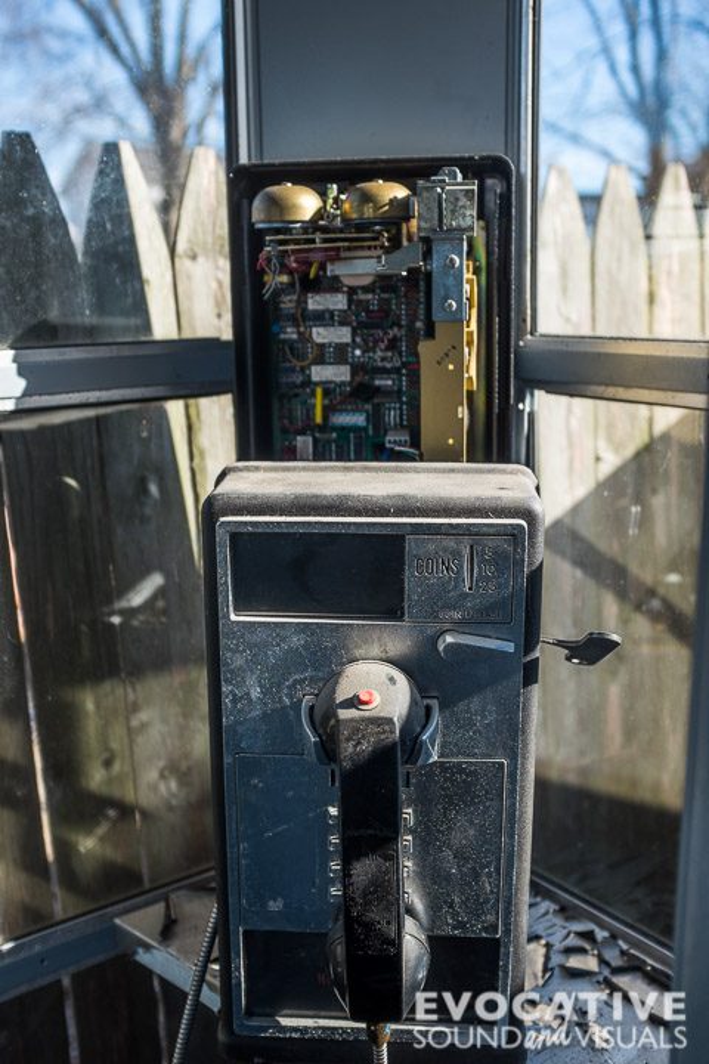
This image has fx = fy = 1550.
The straight-line distance between the glass panel at x=646, y=680 and the payphone at x=368, y=747 is 0.63 m.
From the camera, the surface at x=604, y=200 is more distant than the surface at x=414, y=841 by 0.38 m.
In the real scene, the surface at x=409, y=319 and the surface at x=414, y=841 are separated by 0.63 m, point to point.
The image puts the glass panel at x=646, y=680 at a depth of 1.92 m.
The depth of the surface at x=409, y=319 is 1.81 m.
